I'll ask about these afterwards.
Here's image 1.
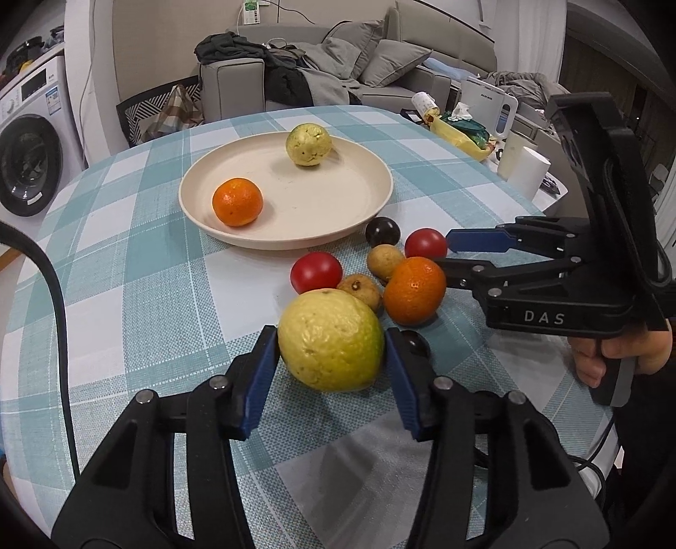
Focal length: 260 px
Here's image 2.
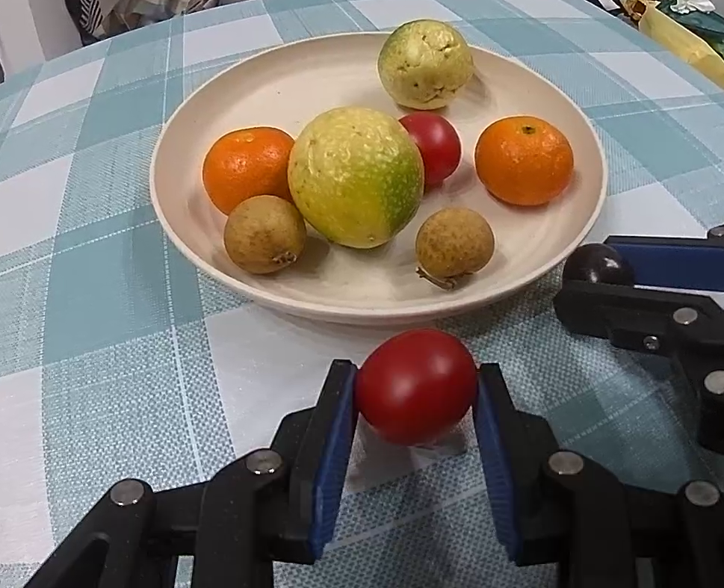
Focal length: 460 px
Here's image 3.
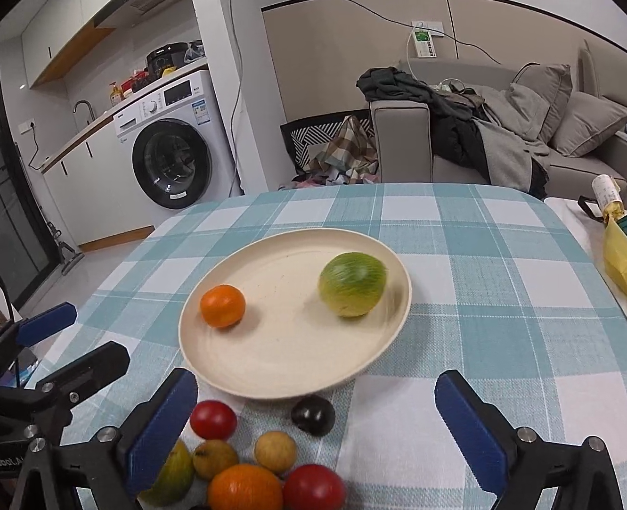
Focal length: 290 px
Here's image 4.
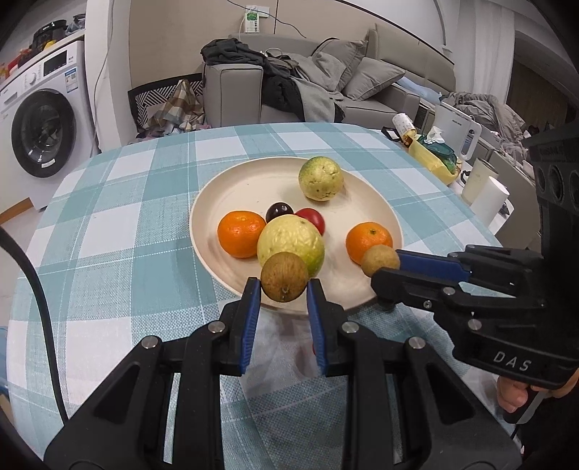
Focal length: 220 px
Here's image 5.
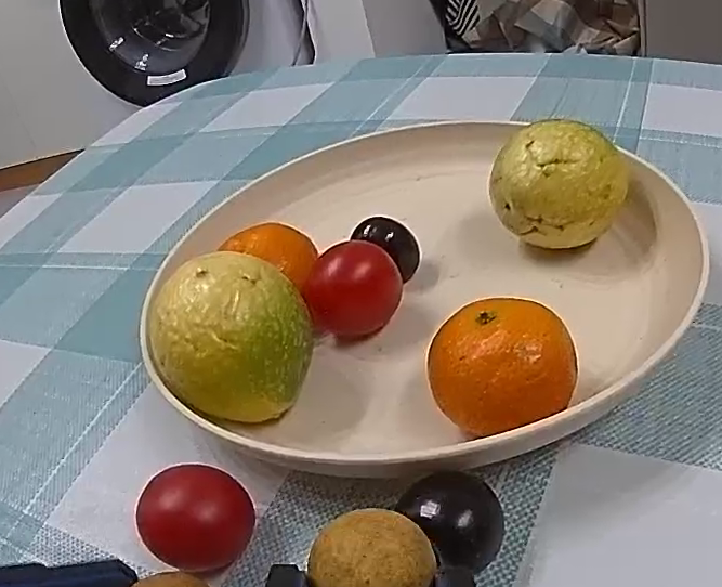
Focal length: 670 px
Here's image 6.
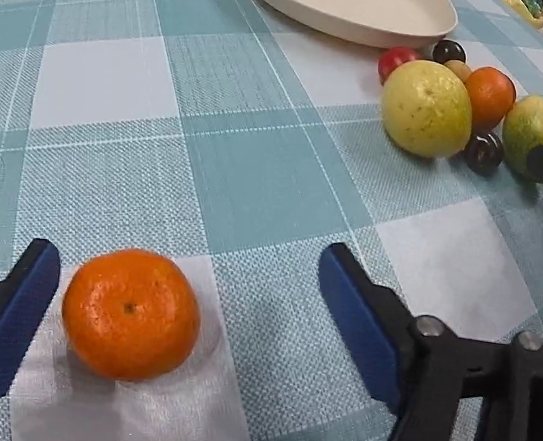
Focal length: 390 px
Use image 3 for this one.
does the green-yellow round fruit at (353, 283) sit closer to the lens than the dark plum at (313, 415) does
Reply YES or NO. NO.
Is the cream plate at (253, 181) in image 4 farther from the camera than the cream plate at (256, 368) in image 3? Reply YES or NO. YES.
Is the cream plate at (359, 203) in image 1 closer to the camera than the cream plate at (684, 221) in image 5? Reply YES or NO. NO.
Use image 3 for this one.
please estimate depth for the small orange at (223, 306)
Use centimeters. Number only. 23.0
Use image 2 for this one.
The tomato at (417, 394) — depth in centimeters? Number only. 11.5
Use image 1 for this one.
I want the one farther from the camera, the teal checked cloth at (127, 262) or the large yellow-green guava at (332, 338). teal checked cloth
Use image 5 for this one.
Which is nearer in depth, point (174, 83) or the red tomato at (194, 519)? red tomato at (194, 519)
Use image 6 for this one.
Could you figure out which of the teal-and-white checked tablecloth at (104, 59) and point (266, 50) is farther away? point (266, 50)
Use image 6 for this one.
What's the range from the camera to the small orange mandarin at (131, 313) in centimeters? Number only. 11.0
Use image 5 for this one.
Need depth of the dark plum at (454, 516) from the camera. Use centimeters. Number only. 14.5
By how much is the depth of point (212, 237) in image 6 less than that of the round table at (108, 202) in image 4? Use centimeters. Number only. 8.0
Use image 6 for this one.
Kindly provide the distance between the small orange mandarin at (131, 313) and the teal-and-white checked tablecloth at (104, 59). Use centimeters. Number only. 18.7
